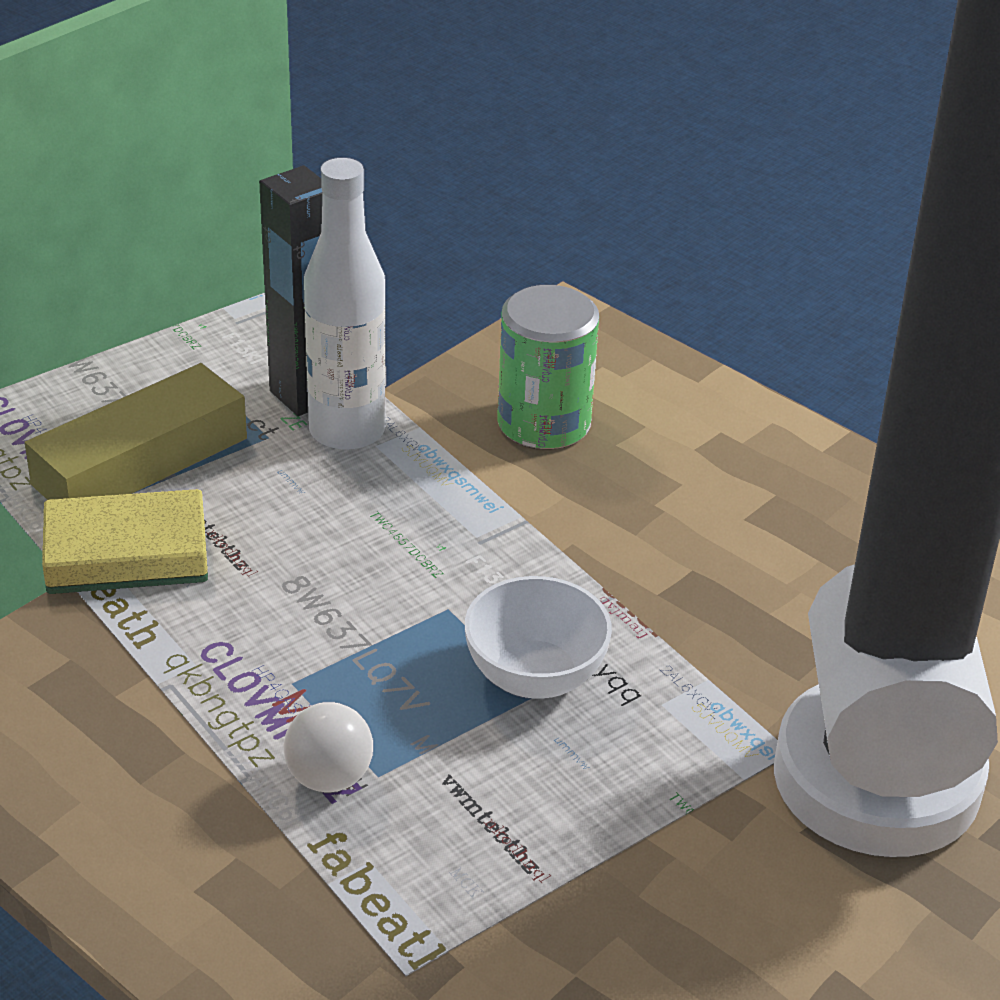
1. how far away is the can seen at 547,366 from the camera in this shot
Roughly 5.0ft.
2. Estimate the distance from the camera to the bottle seen at 345,318.
Roughly 4.9ft.
3. I'd like the distance from the camera to the block seen at 138,437.
Roughly 4.9ft.
4. Give an estimate of the distance between the bottle seen at 345,318 and the can seen at 547,366.
Roughly 0.5ft.
5. Depth reading at the sponge seen at 124,541?
Roughly 4.7ft.
6. For pixel 919,767 and pixel 968,206, whose distance to the camera is larger?
Pixel 919,767.
